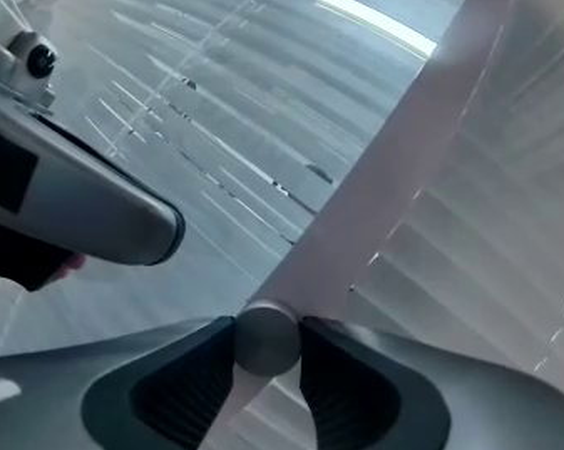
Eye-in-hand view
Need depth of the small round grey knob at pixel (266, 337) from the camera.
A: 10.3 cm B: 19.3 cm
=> A: 10.3 cm
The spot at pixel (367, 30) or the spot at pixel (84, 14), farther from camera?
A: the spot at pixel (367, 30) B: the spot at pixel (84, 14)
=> B: the spot at pixel (84, 14)
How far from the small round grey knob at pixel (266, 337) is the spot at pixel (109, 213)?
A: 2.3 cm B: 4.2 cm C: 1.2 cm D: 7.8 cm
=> D: 7.8 cm
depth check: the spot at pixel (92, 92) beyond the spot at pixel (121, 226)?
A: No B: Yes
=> B: Yes
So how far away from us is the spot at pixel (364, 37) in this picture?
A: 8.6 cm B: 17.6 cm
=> B: 17.6 cm
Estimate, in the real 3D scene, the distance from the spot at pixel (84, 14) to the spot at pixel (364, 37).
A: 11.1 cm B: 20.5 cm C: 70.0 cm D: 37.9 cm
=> D: 37.9 cm
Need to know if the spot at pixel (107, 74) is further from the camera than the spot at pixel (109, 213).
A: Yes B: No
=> A: Yes
